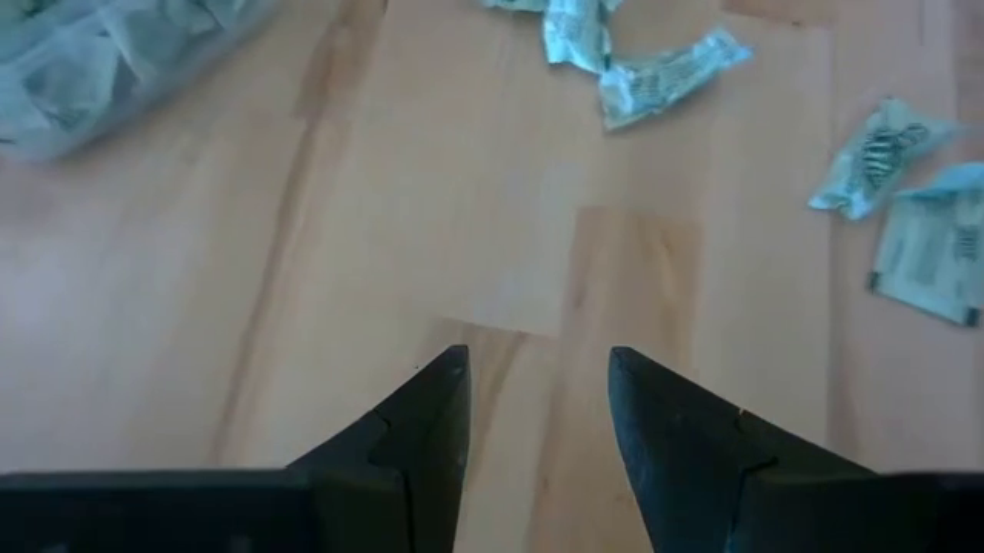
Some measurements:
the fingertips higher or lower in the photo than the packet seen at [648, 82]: lower
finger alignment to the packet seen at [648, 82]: right 4 centimeters, up 6 centimeters
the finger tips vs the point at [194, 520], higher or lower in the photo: higher
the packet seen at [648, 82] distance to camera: 18 centimeters
